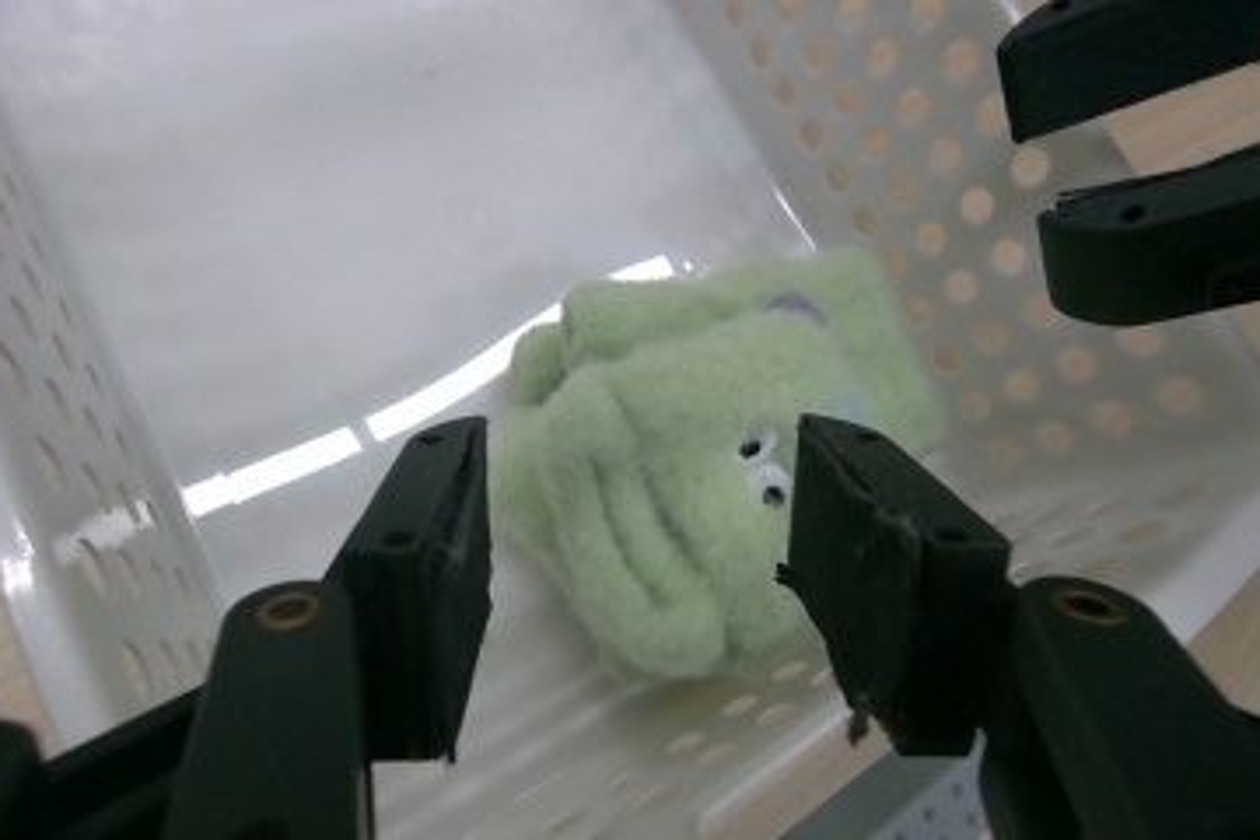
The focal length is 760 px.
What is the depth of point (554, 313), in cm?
20.9
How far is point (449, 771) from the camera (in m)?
0.17
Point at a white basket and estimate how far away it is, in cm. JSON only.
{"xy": [225, 215], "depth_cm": 19.0}
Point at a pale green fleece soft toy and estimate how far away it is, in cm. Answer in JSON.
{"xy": [670, 383], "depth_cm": 14.3}
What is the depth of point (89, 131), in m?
0.19
